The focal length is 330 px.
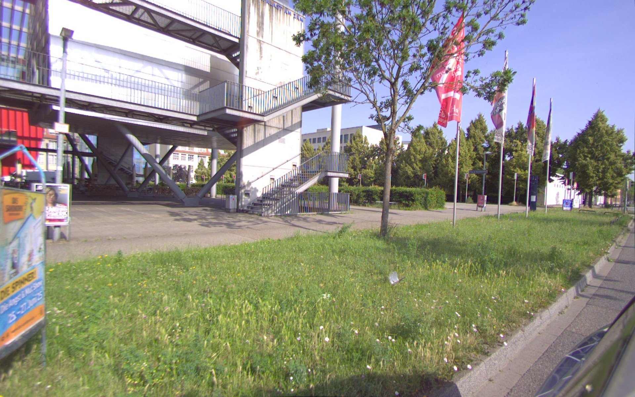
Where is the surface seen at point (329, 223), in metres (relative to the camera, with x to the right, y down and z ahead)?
(0.64, 1.13, 13.25)

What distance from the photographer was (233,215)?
14798 mm

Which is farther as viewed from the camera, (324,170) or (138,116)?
(324,170)

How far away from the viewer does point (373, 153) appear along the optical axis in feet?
212

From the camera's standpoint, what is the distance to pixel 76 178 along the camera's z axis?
3691 centimetres

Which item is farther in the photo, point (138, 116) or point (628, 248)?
point (138, 116)

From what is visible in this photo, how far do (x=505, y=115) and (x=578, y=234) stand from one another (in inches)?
287

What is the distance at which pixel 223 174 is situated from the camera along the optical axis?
2014 cm

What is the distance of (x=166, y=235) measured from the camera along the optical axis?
28.7 ft

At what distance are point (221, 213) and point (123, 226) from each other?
5608mm

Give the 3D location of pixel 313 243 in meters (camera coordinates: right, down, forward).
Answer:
(0.01, 1.05, 7.27)

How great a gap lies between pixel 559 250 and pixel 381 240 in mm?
4019

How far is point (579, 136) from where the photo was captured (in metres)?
37.9

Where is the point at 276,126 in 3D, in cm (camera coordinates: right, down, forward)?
(-194, -345, 1720)

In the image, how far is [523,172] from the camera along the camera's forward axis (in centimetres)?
4048

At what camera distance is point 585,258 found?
6.86 m

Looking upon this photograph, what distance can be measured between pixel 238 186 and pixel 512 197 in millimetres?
45077

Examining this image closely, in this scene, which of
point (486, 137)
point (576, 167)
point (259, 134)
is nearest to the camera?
point (259, 134)

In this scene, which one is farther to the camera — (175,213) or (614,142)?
(614,142)

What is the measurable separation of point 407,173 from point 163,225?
46.4m

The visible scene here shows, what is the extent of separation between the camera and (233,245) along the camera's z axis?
23.4 feet

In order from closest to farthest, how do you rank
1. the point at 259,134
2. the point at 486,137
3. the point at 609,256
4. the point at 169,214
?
the point at 609,256
the point at 169,214
the point at 259,134
the point at 486,137

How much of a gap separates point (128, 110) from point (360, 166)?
2161 inches
